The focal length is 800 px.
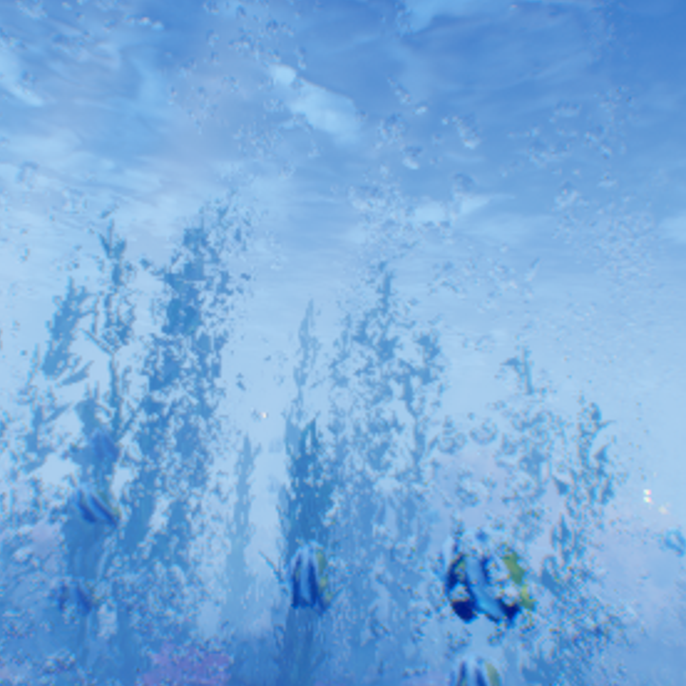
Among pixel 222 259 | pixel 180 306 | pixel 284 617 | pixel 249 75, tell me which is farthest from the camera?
pixel 249 75

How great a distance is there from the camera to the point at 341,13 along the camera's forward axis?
14.4 meters

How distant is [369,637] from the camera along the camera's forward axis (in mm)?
15072

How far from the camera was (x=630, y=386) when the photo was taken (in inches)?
2560

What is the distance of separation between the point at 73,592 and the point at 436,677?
896 centimetres

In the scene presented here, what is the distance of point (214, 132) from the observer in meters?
20.6

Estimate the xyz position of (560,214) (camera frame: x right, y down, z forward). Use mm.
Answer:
(6440, -3937, 24631)

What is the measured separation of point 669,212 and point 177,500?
17.2 metres

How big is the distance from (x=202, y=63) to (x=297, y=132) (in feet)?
12.8

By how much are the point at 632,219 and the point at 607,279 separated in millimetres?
7737

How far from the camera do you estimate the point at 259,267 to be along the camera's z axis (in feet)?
119

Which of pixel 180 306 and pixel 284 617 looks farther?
pixel 180 306

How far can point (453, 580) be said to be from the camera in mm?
5159

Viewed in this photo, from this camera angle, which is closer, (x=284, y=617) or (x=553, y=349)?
(x=284, y=617)

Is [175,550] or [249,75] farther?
[249,75]

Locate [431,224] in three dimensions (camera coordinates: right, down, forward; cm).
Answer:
(283, -403, 2699)

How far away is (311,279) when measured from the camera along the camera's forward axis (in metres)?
37.8

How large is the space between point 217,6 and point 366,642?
1217 cm

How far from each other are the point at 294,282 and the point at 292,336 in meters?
20.1

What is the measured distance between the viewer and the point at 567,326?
140 ft

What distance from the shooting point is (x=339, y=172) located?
22778 mm

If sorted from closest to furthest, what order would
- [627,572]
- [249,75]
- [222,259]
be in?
[222,259]
[249,75]
[627,572]

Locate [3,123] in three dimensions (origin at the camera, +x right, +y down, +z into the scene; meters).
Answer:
(-9.59, -6.20, 21.31)
